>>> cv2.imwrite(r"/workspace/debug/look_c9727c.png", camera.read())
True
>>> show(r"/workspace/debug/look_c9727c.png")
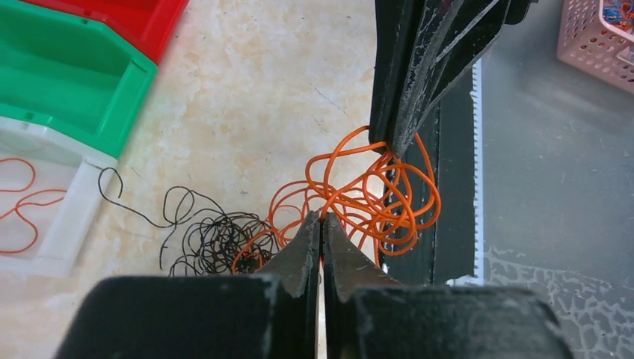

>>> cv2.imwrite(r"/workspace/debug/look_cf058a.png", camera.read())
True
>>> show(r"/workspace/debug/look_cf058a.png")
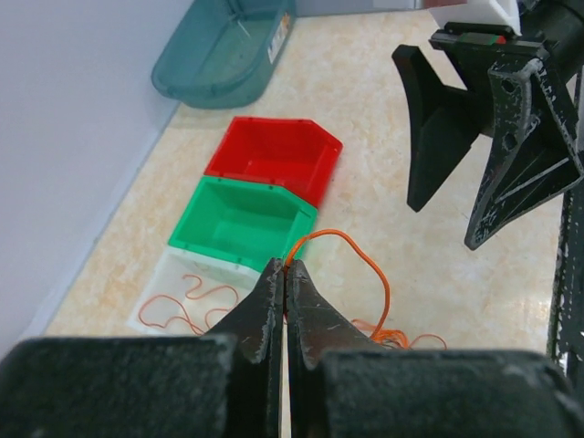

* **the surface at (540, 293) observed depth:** 45 cm.
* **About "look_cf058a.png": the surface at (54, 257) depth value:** 68 cm.
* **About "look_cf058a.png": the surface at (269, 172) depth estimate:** 67 cm.
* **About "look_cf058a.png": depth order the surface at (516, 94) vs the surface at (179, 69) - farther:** The surface at (179, 69).
